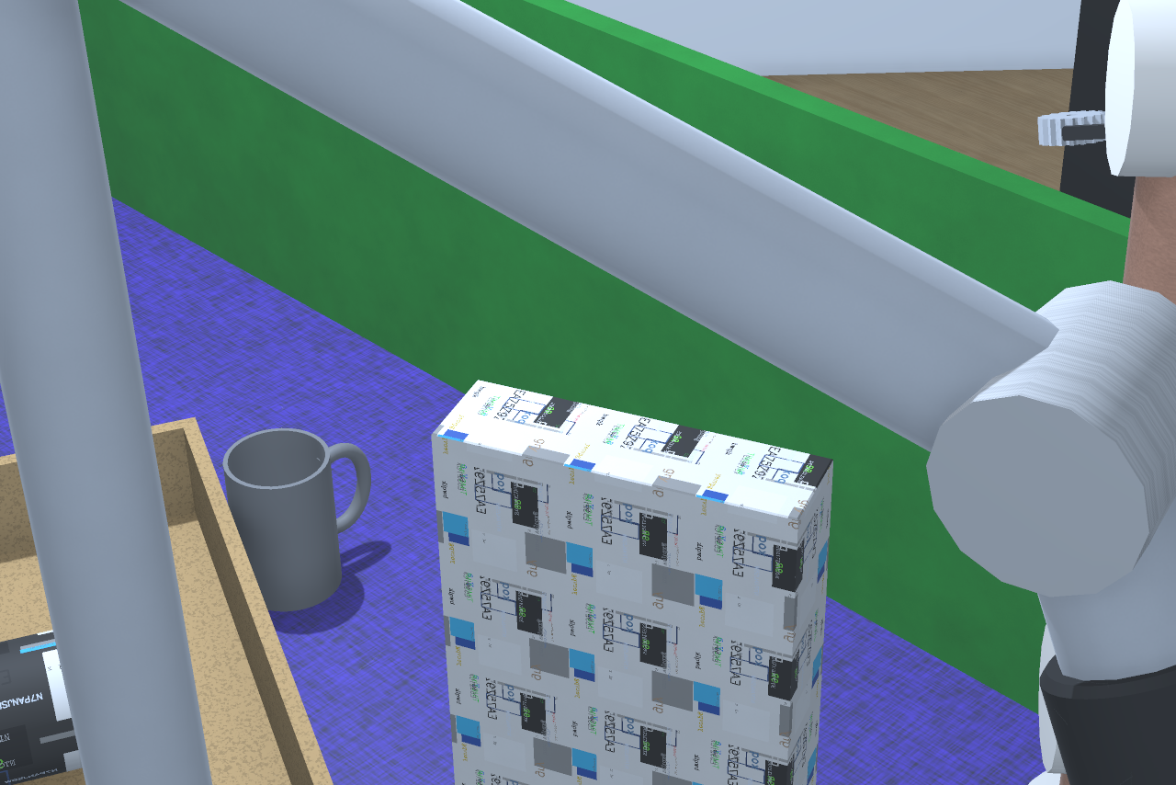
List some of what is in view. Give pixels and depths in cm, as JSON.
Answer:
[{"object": "mug", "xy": [291, 514], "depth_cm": 141.5}]

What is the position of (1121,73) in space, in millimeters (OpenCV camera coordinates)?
(244, -146, 1007)

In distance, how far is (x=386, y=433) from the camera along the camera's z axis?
1629mm

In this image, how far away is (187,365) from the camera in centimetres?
171.2

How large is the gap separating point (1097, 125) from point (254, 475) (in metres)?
0.60

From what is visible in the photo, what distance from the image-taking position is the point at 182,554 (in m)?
1.50

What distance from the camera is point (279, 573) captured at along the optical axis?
143.9 cm

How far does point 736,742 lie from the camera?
113.3cm

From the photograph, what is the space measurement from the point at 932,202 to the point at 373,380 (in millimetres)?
507

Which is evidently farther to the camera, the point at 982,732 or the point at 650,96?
the point at 650,96

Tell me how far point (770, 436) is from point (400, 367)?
0.31 metres

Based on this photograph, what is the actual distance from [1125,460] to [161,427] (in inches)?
38.71

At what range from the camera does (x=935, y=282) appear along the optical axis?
67.0 cm

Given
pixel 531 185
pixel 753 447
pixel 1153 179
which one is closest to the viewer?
pixel 531 185

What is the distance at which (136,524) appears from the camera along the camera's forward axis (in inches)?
34.55

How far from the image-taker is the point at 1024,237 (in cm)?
133.0

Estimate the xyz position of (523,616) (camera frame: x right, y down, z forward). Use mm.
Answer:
(-34, 116, 1147)

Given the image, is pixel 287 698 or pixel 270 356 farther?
pixel 270 356
